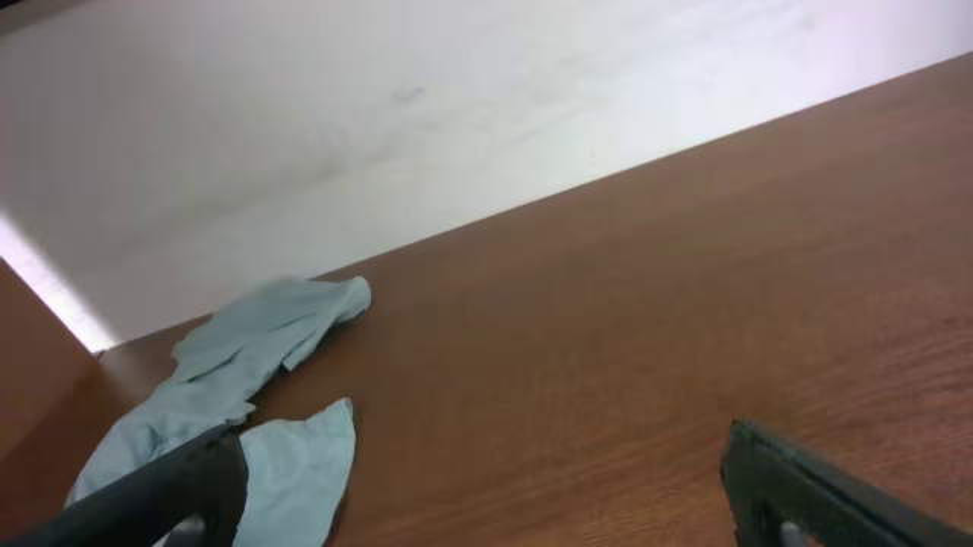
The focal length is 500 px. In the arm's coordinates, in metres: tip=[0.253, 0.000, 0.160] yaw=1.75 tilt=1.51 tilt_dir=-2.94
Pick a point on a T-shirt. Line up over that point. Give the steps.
T-shirt: at (251, 380)
Going straight down, the gripper lands: below the picture
Error right in the picture ≈ -0.273 m
Error up in the picture ≈ 0.271 m
Picture right, in the arm's axes = (cos(yaw), sin(yaw)) = (cos(1.75), sin(1.75)) = (-0.178, 0.984)
Picture up, in the arm's axes = (-sin(yaw), cos(yaw)) = (-0.984, -0.178)
Move = error right × picture right + error up × picture up = -0.273 × (-0.178, 0.984) + 0.271 × (-0.984, -0.178) = (-0.218, -0.317) m
Target = tip + move = (0.253, 0.000) + (-0.218, -0.317) = (0.035, -0.317) m
Distance to move = √((-0.218)² + (-0.317)²) = 0.385 m
Already lined up (within 0.02 m)? 0.385 ≥ 0.02, so no
